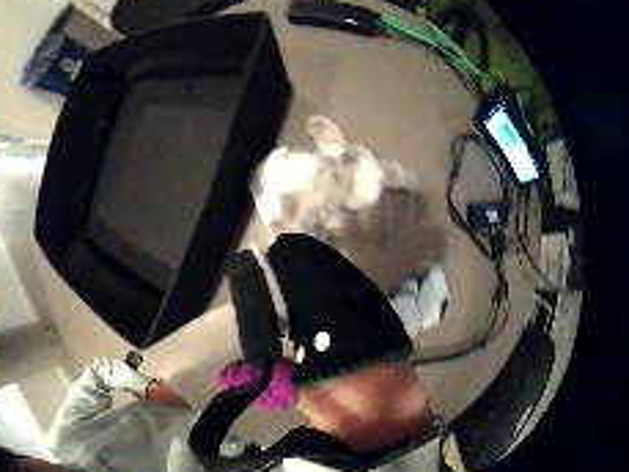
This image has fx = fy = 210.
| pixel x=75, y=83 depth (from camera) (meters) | 0.150 |
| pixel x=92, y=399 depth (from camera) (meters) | 0.256 |
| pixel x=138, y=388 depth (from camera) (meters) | 0.358 |
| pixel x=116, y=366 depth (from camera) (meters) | 0.366 |
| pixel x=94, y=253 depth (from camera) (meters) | 0.248 |
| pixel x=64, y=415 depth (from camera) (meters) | 0.162 |
